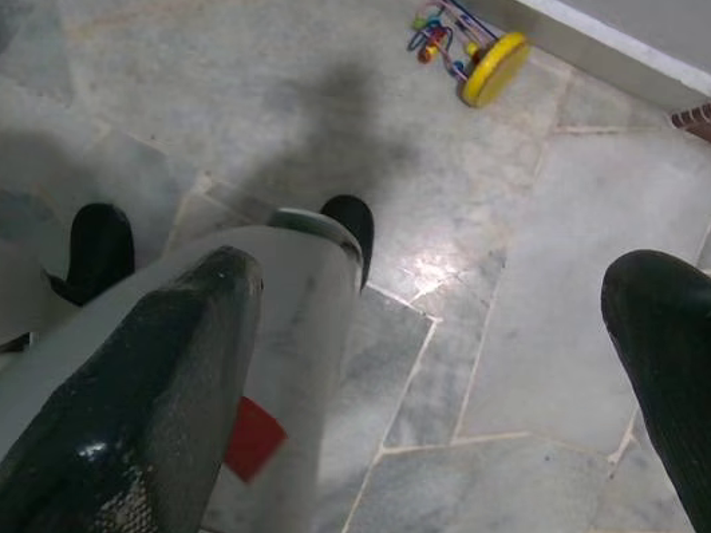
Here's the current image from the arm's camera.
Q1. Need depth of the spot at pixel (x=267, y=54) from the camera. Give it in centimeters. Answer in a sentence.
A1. The spot at pixel (x=267, y=54) is at a depth of 61.1 cm.

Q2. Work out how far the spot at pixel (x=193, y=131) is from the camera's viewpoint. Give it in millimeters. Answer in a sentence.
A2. In this image, the depth of the spot at pixel (x=193, y=131) is roughly 625 mm.

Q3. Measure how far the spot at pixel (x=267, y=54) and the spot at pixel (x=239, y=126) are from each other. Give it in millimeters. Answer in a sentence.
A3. The 3D distance between the spot at pixel (x=267, y=54) and the spot at pixel (x=239, y=126) comes to 87 mm.

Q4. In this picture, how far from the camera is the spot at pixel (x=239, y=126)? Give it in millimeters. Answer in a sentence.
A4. Measured from the camera, the spot at pixel (x=239, y=126) is 621 mm away.

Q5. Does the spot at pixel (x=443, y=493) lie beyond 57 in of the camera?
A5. no

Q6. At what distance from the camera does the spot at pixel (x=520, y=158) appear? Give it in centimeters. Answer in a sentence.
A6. Measured from the camera, the spot at pixel (x=520, y=158) is 60.6 cm away.

